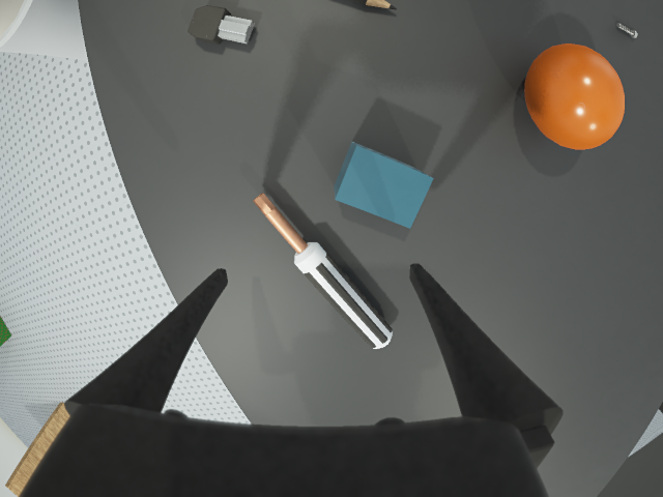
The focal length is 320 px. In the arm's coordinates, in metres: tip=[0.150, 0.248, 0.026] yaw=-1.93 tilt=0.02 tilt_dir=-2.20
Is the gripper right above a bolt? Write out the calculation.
Bolt: at (626, 30)
Going straight down, the gripper lands at: (318, 248)
Gap right in the picture: about 0.216 m
Gap up in the picture: about 0.150 m
Picture right, in the arm's axes = (cos(yaw), sin(yaw)) = (cos(-1.93), sin(-1.93)) = (-0.352, -0.936)
Picture up, in the arm's axes = (-sin(yaw), cos(yaw)) = (0.936, -0.352)
Move = gap right * picture right + gap up * picture up = 0.216 * (-0.352, -0.936) + 0.150 * (0.936, -0.352) = (0.064, -0.255) m
Target = tip + move = (0.150, 0.248) + (0.064, -0.255) = (0.214, -0.007) m
Length of the move = sqrt(0.064^2 + (-0.255)^2) = 0.263 m
Lined up (within 0.02 m)? 0.263 >= 0.02, so no
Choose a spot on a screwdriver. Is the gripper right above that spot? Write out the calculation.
Screwdriver: at (330, 281)
Going straight down, the gripper lands at: (318, 248)
Gap right in the picture: about 0.006 m
Gap up in the picture: about -0.017 m
Picture right, in the arm's axes = (cos(yaw), sin(yaw)) = (cos(-1.93), sin(-1.93)) = (-0.352, -0.936)
Picture up, in the arm's axes = (-sin(yaw), cos(yaw)) = (0.936, -0.352)
Move = gap right * picture right + gap up * picture up = 0.006 * (-0.352, -0.936) + (-0.017) * (0.936, -0.352) = (-0.018, 0.000) m
Target = tip + move = (0.150, 0.248) + (-0.018, 0.000) = (0.132, 0.248) m
Length of the move = sqrt((-0.018)^2 + 0.000^2) = 0.018 m
Lined up (within 0.02 m)? 0.018 < 0.02, so yes
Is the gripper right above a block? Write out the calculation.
Block: at (381, 185)
Going straight down, the gripper lands at: (318, 248)
Gap right in the picture: about 0.030 m
Gap up in the picture: about 0.036 m
Picture right, in the arm's axes = (cos(yaw), sin(yaw)) = (cos(-1.93), sin(-1.93)) = (-0.352, -0.936)
Picture up, in the arm's axes = (-sin(yaw), cos(yaw)) = (0.936, -0.352)
Move = gap right * picture right + gap up * picture up = 0.030 * (-0.352, -0.936) + 0.036 * (0.936, -0.352) = (0.023, -0.041) m
Target = tip + move = (0.150, 0.248) + (0.023, -0.041) = (0.173, 0.207) m
Length of the move = sqrt(0.023^2 + (-0.041)^2) = 0.047 m
Lined up (within 0.02 m)? 0.047 >= 0.02, so no
